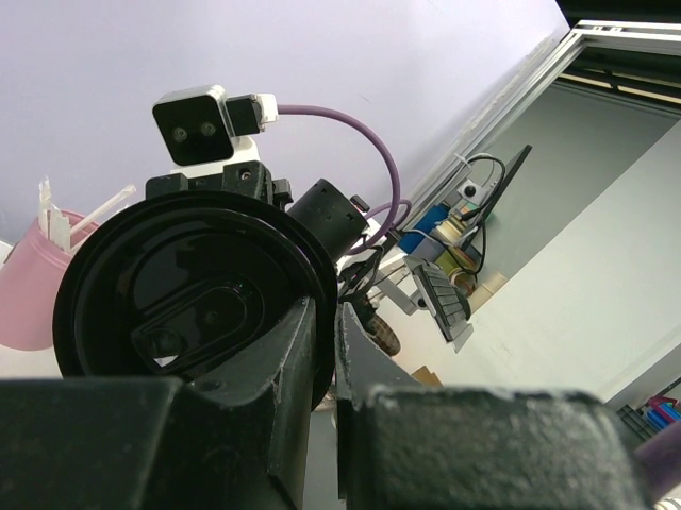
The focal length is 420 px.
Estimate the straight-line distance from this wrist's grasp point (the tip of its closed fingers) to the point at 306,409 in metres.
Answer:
0.04

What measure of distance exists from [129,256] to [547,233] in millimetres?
2968

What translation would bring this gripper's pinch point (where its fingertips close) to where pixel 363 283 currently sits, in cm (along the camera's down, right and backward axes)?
(1.8, 4.3, -48.4)

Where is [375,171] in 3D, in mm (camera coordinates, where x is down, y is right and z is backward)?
(-186, 78, -884)

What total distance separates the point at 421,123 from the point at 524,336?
2.08 meters

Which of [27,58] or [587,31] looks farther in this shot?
[587,31]

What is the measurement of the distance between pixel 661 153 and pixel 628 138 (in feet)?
0.80

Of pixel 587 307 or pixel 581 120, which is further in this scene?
pixel 581 120

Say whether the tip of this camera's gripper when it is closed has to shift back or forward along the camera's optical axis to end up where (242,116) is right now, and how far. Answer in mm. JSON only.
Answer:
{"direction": "forward", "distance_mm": 115}

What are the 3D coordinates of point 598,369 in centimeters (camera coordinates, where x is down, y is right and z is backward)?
(58.4, 138.8, -220.6)

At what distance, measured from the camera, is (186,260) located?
0.15 m

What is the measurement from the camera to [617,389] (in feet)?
6.92

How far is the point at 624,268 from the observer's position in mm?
2336

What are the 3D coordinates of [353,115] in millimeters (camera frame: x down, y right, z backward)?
(-273, 29, -789)

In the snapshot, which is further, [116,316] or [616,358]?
[616,358]

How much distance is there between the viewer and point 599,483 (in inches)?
1.12

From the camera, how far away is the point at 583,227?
2.58 meters

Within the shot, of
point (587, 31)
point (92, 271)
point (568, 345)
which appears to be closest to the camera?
point (92, 271)

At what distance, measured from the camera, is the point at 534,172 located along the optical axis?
299.3cm

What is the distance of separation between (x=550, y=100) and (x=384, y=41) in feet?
9.92

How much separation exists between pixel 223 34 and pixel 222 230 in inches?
24.86

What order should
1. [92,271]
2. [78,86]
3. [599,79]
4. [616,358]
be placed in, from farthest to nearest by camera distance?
[599,79] > [616,358] > [78,86] > [92,271]

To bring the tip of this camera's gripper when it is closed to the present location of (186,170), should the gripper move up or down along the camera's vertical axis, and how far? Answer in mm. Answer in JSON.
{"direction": "up", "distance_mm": 75}

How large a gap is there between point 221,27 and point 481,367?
2.46 metres

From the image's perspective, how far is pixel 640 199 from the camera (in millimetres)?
2439

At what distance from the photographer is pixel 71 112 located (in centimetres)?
63.8

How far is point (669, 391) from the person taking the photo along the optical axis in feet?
6.63
